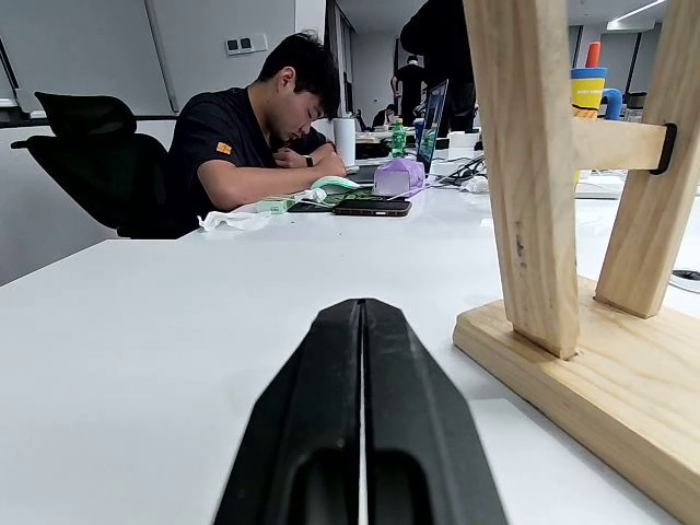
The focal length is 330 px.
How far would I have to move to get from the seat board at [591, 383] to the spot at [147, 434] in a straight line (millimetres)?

236

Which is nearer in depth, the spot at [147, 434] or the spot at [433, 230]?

spot at [147, 434]

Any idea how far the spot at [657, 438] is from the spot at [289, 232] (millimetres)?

481

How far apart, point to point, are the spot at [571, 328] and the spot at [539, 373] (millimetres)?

29

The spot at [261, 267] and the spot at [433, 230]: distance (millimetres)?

261

